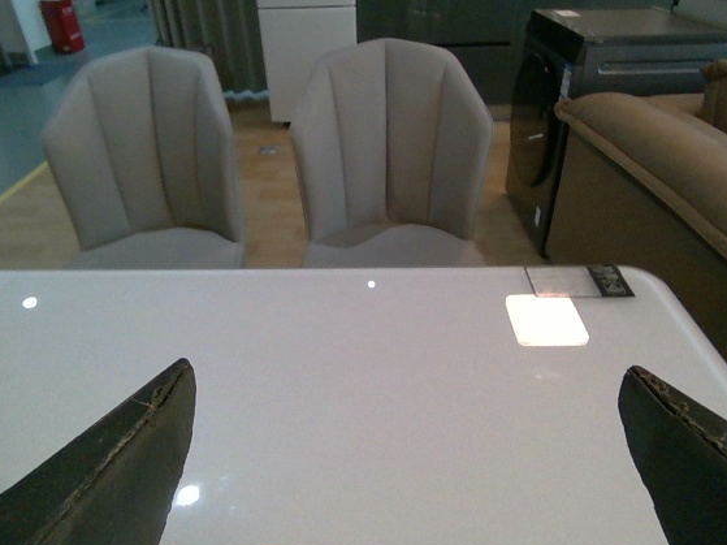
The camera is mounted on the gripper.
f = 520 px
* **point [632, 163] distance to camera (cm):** 135
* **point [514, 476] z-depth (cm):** 49
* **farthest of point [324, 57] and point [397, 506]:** point [324, 57]
